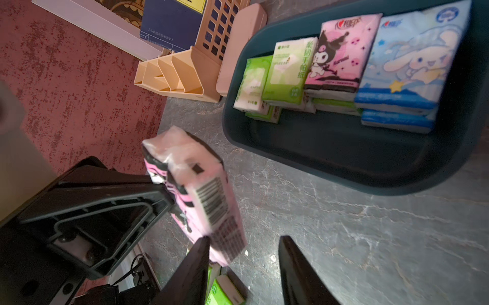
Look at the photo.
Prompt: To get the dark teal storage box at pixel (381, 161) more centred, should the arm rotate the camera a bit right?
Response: yes

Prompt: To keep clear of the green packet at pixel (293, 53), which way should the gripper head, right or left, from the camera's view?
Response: left

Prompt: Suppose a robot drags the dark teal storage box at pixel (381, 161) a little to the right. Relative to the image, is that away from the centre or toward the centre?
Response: away from the centre

